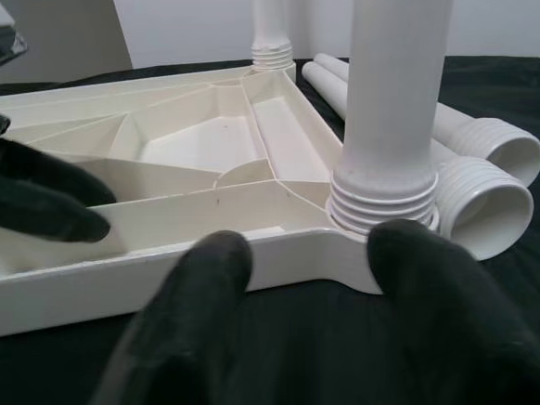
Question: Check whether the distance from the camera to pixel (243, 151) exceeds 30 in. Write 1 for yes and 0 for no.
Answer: 0

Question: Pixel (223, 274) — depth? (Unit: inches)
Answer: 2.9

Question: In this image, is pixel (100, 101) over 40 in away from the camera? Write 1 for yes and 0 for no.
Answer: 0

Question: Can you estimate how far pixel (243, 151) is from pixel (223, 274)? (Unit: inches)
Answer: 10.8

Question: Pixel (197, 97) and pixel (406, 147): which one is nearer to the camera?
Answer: pixel (406, 147)

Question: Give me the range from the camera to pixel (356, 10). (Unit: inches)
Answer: 5.8

